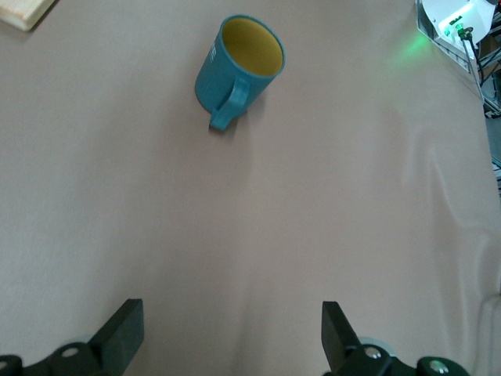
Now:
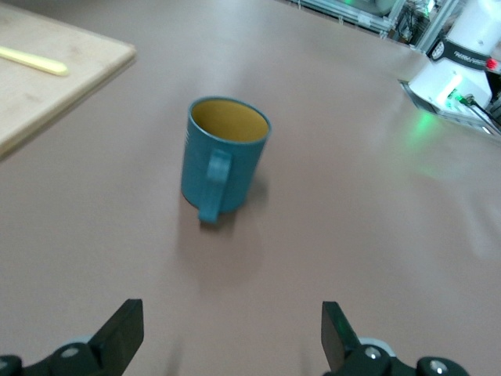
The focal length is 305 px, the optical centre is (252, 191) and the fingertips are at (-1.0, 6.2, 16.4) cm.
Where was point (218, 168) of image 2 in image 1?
[239, 94]
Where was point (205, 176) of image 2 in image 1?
[227, 98]
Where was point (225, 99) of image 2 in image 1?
[251, 18]
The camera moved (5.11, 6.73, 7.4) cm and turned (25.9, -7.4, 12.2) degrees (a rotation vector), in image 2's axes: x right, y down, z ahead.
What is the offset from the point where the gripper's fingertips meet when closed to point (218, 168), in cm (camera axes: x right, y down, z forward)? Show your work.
Same point in image 1: (239, 94)
Lens distortion: small
Corrected for the turn = (239, 94) rotated by (-25.9, 7.4, -12.2) degrees = (274, 235)
Shift in y = 235 − 168 = 67 px
Pixels from centre = 235 − 191 = 44 px
Depth = (focal length × move down − pixels from centre × move ahead) / shift = (305 × 6.73 − 44 × 7.4) / 67 = (2052.65 − 325.6) / 67 = 1727.05 / 67 = 25.8 cm
Right of the camera = (x − centre x) × depth / focal length = (218 − 252) × 25.8 / 305 = -2.9 cm
Down from the camera = (y − centre y) × depth / focal length = (168 − 191) × 25.8 / 305 = -1.9 cm
Offset = (right, down, depth) − fingertips = (-2.9, -1.9, 25.8) − (-1.0, 6.2, 16.4) = (-1.9, -8.1, 9.4) cm
If I closed now, would that point be between the fingertips? no
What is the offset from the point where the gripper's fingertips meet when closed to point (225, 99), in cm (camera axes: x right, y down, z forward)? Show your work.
Same point in image 1: (251, 18)
Lens distortion: small
Corrected for the turn = (251, 18) rotated by (-25.9, 7.4, -12.2) degrees = (270, 170)
Shift in y = 170 − 99 = 71 px
Pixels from centre = 170 − 191 = -21 px
Depth = (focal length × move down − pixels from centre × move ahead) / shift = (305 × 6.73 − (-21) × 7.4) / 71 = (2052.65 − (-155.4)) / 71 = 2208.05 / 71 = 31.1 cm
Right of the camera = (x − centre x) × depth / focal length = (225 − 252) × 31.1 / 305 = -2.8 cm
Down from the camera = (y − centre y) × depth / focal length = (99 − 191) × 31.1 / 305 = -9.4 cm
Offset = (right, down, depth) − fingertips = (-2.8, -9.4, 31.1) − (-1.0, 6.2, 16.4) = (-1.8, -15.6, 14.7) cm
If I closed now, would that point be between the fingertips? no
